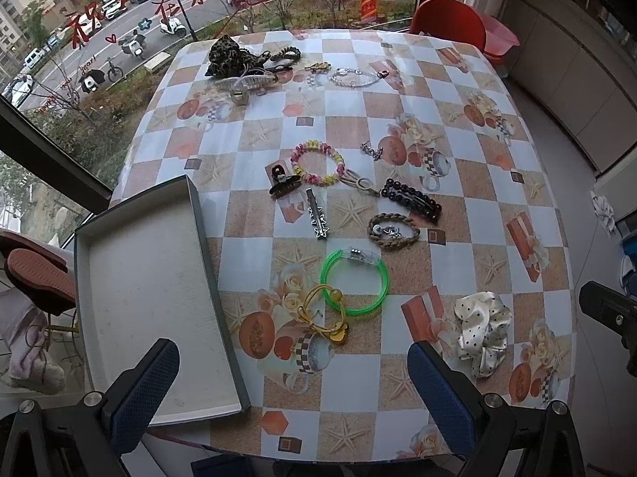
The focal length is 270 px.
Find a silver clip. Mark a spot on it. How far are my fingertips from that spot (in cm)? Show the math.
Where the fingertips would meet: pixel (290, 333), depth: about 13.1 cm
Silver clip: pixel (316, 213), depth: about 32.5 cm
Ahead = object depth - fingertip depth = 32.5 - 13.1 = 19.4 cm
Right of the fingertips: about 3.1 cm
Down from the fingertips: about -9.5 cm
Straight-line distance = sqrt(ahead^2 + right^2 + down^2) = sqrt(19.4^2 + 3.1^2 + (-9.5)^2) = 21.8 cm
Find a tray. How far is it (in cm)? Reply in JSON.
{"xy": [144, 278], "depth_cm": 32.6}
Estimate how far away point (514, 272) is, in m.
0.279
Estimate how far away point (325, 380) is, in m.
0.280
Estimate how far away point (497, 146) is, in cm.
32.8
